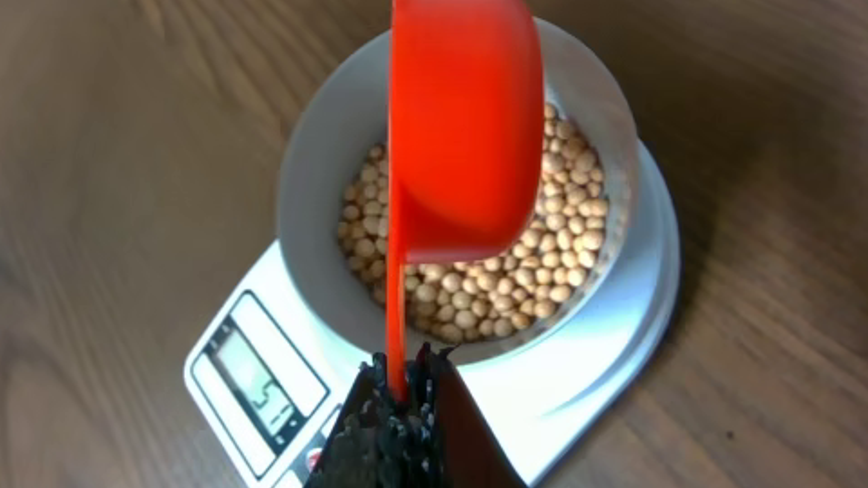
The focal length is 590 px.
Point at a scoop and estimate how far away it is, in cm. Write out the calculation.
Pixel: (465, 80)
Opposite edges: (389, 188), (536, 190)
Size in pixels = √((536 - 389)² + (190 - 188)²) = 147 px
Actual size ≈ 2.9 cm
Depth = focal length · actual size / size in pixels = 590 · 2.9 / 147 = 11.6 cm
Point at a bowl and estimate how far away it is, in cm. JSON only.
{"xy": [342, 127], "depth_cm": 22.5}
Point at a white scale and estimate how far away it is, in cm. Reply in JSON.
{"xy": [270, 369], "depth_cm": 26.5}
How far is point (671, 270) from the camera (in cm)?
20.5
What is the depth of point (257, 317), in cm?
27.4
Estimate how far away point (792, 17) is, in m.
0.232
